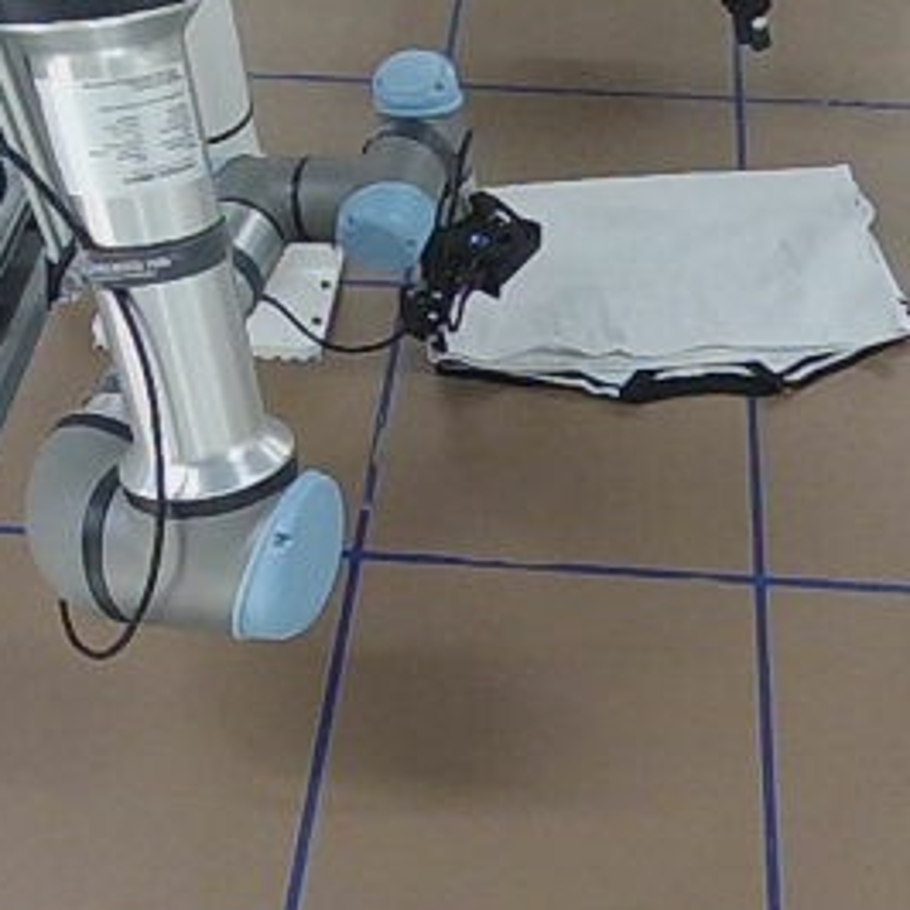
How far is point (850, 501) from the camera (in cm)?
130.4
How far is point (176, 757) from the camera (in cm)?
112.5
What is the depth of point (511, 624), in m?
1.21
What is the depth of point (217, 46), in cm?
121.0
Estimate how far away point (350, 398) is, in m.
1.38
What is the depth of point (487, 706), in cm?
115.8
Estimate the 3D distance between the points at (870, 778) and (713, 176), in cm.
84.3
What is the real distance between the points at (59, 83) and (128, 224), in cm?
7.8
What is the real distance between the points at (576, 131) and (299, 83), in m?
0.39
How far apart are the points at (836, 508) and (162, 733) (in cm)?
70.0
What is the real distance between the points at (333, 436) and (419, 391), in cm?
11.0
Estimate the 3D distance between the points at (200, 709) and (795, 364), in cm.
74.2
